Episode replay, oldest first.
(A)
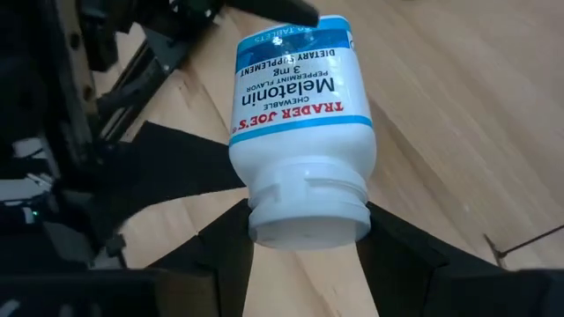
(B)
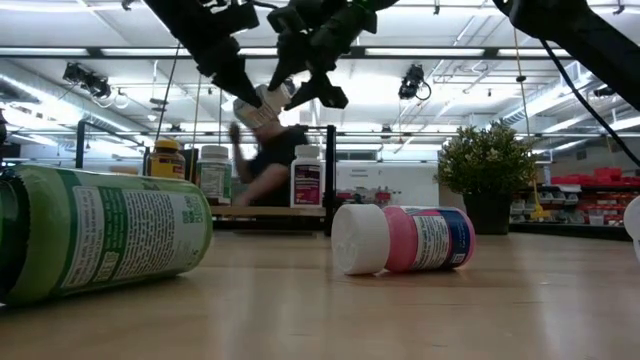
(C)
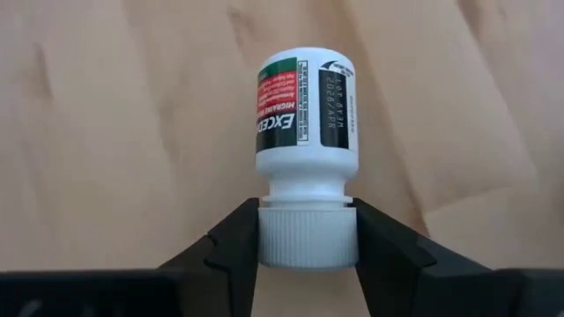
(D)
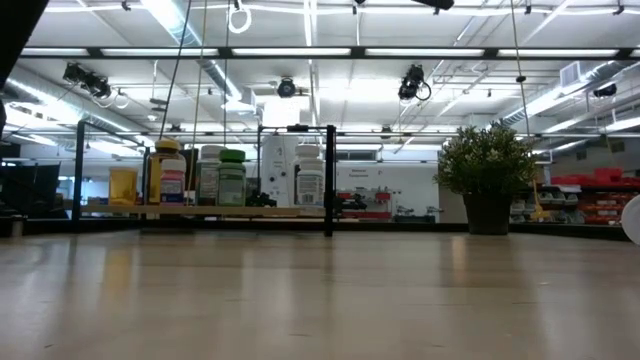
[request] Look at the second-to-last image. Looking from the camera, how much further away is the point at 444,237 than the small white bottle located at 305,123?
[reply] Looks like 0.021 metres.
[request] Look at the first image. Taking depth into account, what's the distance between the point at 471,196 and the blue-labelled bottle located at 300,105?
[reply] That's roughly 0.192 metres.
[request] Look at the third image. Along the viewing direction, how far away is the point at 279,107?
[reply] I'd estimate 0.090 metres.
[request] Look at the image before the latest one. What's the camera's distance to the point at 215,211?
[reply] I'd estimate 0.119 metres.
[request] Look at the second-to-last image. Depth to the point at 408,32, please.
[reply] Looks like 0.116 metres.
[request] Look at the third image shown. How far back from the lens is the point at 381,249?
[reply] Looks like 0.076 metres.
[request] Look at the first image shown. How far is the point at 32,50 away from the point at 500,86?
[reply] Approximately 0.269 metres.
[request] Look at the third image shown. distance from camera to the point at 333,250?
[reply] It's about 0.083 metres away.
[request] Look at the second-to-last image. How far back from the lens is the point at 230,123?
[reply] About 0.122 metres from the camera.
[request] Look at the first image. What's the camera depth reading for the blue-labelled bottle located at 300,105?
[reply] Somewhere near 0.091 metres.
